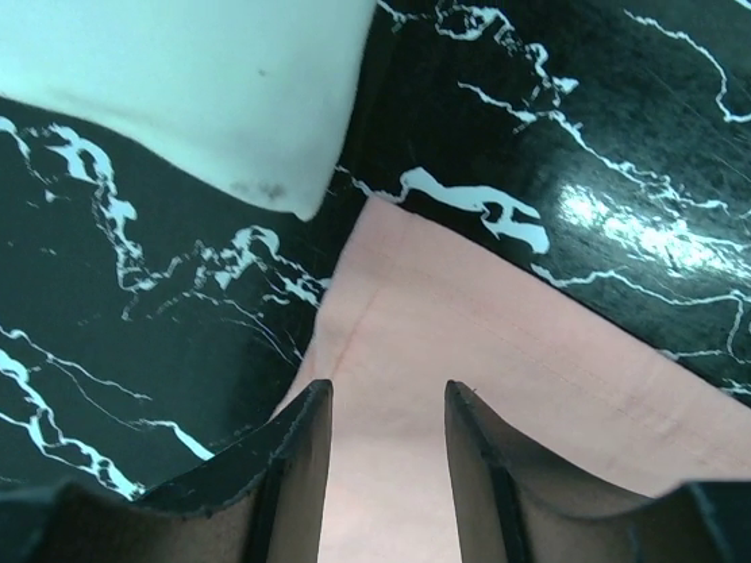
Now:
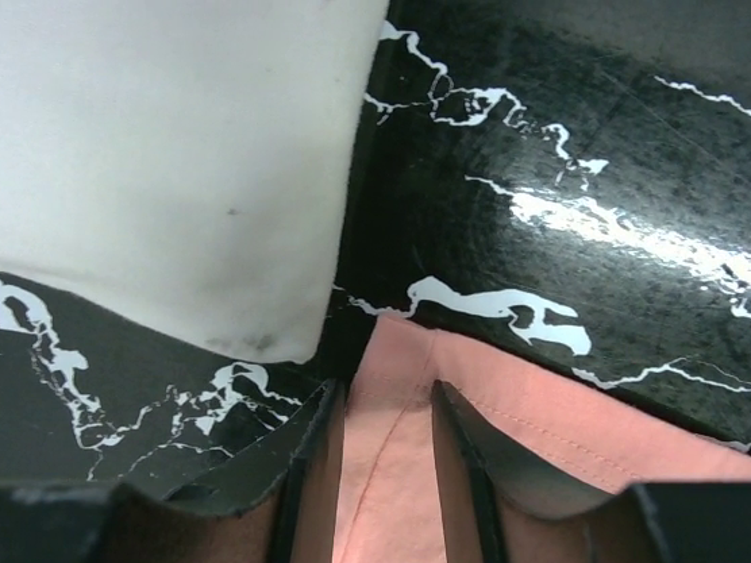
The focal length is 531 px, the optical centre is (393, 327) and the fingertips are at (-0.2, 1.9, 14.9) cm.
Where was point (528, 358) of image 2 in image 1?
[494, 250]
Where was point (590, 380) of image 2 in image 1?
[546, 276]
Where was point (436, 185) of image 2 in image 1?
[434, 88]
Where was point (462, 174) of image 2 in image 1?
[456, 81]
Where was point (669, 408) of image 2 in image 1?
[611, 311]
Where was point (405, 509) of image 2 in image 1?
[376, 374]
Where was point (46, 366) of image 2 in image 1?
[103, 213]
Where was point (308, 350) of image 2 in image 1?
[310, 209]
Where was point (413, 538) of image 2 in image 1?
[381, 401]
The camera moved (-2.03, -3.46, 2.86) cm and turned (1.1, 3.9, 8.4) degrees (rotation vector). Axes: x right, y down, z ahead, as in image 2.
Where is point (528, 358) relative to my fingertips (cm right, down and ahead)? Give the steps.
In image 1: (494, 250)
Lens distortion: small
Corrected for the turn = (494, 250) rotated by (-1.1, -3.9, -8.4) degrees = (445, 250)
Shift in y = 250 - 358 = -108 px
Pixels from centre = 250 - 327 = -77 px
Depth = (focal length * move down - pixels from centre * move ahead) / shift = (531 * (-3.46) - (-77) * 2.86) / (-108) = (-1837.26 - (-220.22)) / (-108) = -1617.04 / (-108) = 15.0 cm
Right of the camera = (x - centre x) * depth / focal length = (528 - 393) * 15.0 / 531 = 3.8 cm
Down from the camera = (y - centre y) * depth / focal length = (358 - 327) * 15.0 / 531 = 0.9 cm
From the fingertips = (right, down, depth) - fingertips = (3.8, 0.9, 15.0) - (-0.2, 1.9, 14.9) = (4.0, -1.0, 0.1) cm
Between the fingers? maybe
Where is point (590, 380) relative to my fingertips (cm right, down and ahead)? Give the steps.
In image 1: (546, 276)
Lens distortion: small
Corrected for the turn = (546, 276) rotated by (-1.1, -3.9, -8.4) degrees = (499, 268)
Shift in y = 268 - 380 = -112 px
Pixels from centre = 268 - 327 = -59 px
Depth = (focal length * move down - pixels from centre * move ahead) / shift = (531 * (-3.46) - (-59) * 2.86) / (-112) = (-1837.26 - (-168.74)) / (-112) = -1668.52 / (-112) = 14.9 cm
Right of the camera = (x - centre x) * depth / focal length = (590 - 393) * 14.9 / 531 = 5.5 cm
Down from the camera = (y - centre y) * depth / focal length = (380 - 327) * 14.9 / 531 = 1.5 cm
From the fingertips = (right, down, depth) - fingertips = (5.5, 1.5, 14.9) - (-0.2, 1.9, 14.9) = (5.7, -0.4, 0.0) cm
Between the fingers? no
